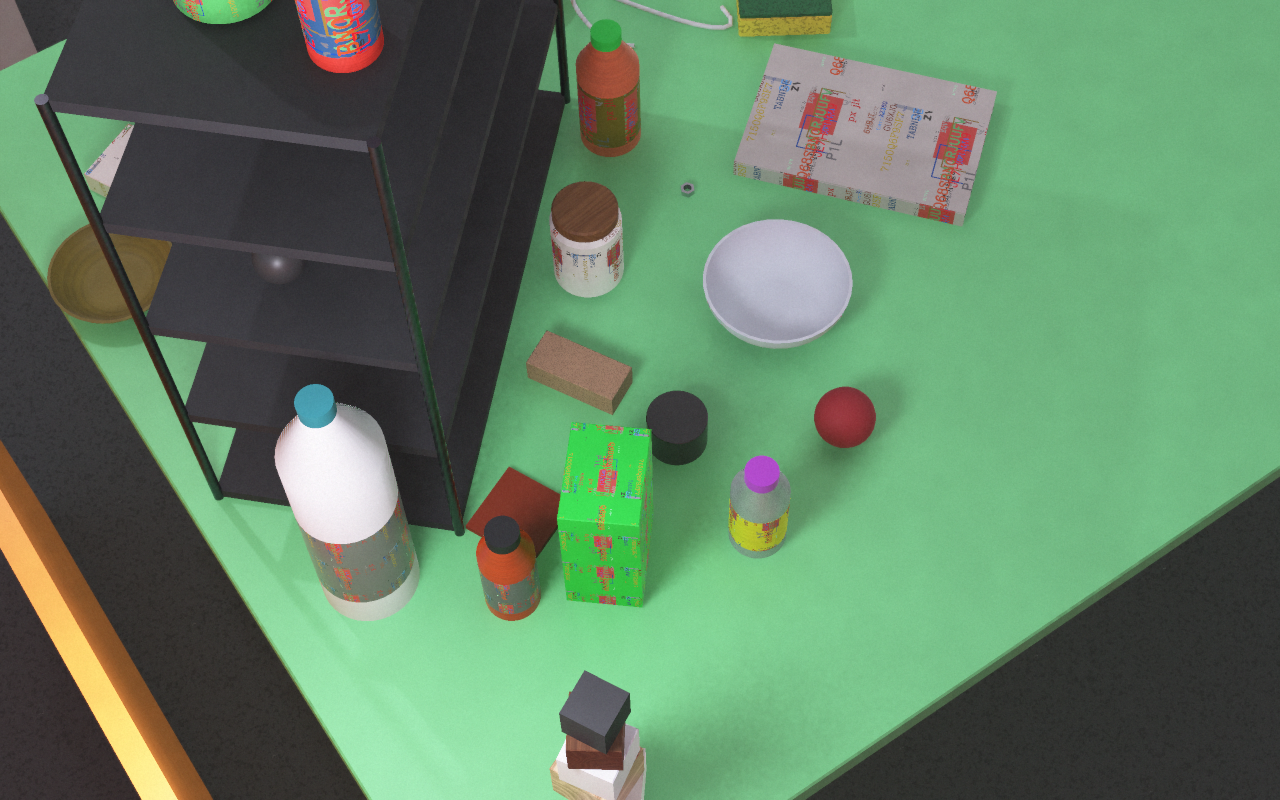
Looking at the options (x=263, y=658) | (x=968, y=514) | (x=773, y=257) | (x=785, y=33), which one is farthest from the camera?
(x=263, y=658)

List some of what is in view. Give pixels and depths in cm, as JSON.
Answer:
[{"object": "cylinder", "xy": [677, 427], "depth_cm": 173.5}, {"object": "bottle", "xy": [759, 508], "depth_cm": 163.8}]

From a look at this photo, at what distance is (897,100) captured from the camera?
1950 millimetres

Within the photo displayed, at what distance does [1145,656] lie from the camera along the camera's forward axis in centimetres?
254.2

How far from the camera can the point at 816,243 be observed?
1.848 m

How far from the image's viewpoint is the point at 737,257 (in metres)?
1.856

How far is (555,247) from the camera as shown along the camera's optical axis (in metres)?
1.806

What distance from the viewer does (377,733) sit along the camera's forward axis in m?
1.635

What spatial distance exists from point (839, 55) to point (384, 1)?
809mm

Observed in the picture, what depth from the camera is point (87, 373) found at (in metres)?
2.795

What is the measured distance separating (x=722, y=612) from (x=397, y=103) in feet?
1.792

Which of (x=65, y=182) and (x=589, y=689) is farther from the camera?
(x=65, y=182)

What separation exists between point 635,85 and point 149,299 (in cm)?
51.9

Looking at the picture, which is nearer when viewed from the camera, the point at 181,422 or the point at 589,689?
the point at 589,689

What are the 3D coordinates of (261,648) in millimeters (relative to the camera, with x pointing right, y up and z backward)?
(-511, -335, -2570)

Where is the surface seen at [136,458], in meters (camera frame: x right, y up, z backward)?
(-0.720, -0.084, -2.722)

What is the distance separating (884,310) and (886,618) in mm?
325

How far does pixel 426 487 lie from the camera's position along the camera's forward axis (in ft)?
5.714
